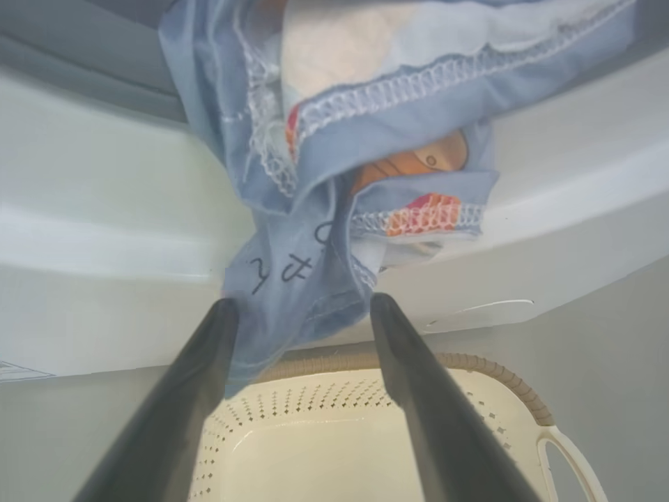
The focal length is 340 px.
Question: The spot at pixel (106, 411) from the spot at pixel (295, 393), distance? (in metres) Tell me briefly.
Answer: approx 0.222 m

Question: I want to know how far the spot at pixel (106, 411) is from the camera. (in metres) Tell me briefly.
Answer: Somewhere near 0.345 m.

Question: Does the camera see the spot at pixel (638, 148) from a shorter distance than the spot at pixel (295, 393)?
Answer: yes

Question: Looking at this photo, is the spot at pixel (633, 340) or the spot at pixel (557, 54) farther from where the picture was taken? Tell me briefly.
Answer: The spot at pixel (633, 340), by depth.

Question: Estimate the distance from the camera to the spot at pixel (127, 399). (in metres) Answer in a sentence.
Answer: The depth is 0.351 m.

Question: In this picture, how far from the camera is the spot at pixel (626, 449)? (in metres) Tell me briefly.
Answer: 0.386 m.

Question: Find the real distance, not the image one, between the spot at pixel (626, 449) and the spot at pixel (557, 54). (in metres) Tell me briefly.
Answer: About 0.478 m apart.

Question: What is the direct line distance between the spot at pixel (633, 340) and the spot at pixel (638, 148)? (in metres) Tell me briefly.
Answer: 0.415 m or so.

